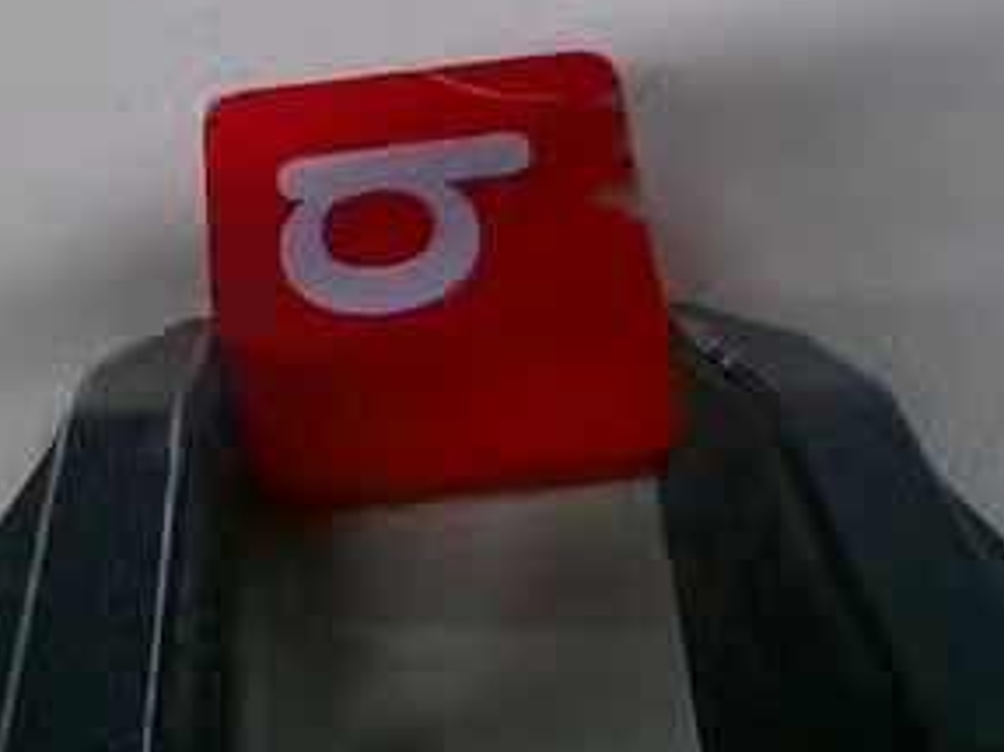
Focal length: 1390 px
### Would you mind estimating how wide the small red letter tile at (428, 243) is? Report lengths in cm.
Roughly 3 cm.

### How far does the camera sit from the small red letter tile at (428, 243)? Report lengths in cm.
10 cm or so.

